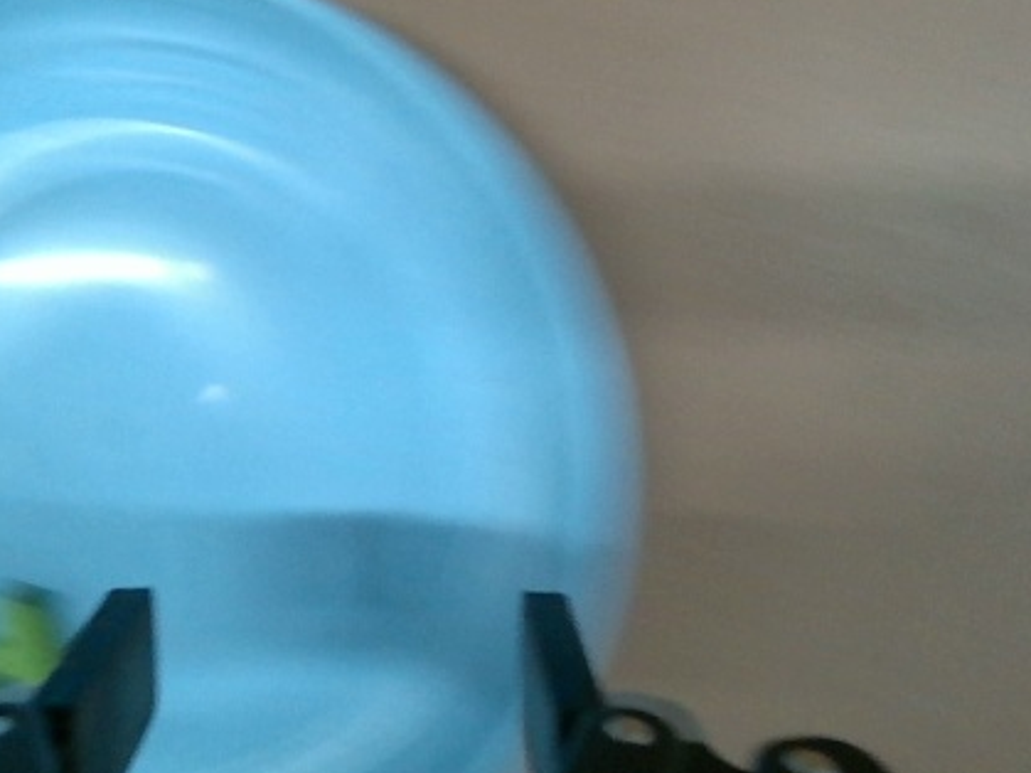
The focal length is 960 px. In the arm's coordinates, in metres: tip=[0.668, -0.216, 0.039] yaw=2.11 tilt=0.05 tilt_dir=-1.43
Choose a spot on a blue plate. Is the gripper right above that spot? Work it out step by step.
Blue plate: at (72, 272)
Spot straight below the gripper: (353, 595)
Error right in the picture ≈ -0.057 m
Error up in the picture ≈ 0.068 m
Picture right, in the arm's axes = (cos(yaw), sin(yaw)) = (cos(2.11), sin(2.11)) = (-0.513, 0.858)
Picture up, in the arm's axes = (-sin(yaw), cos(yaw)) = (-0.858, -0.513)
Move = error right × picture right + error up × picture up = -0.057 × (-0.513, 0.858) + 0.068 × (-0.858, -0.513) = (-0.029, -0.084) m
New position = tip + move = (0.668, -0.216) + (-0.029, -0.084) = (0.639, -0.300) m
Distance to move = √((-0.029)² + (-0.084)²) = 0.089 m
Lined up (within 0.02 m)? 0.089 ≥ 0.02, so no
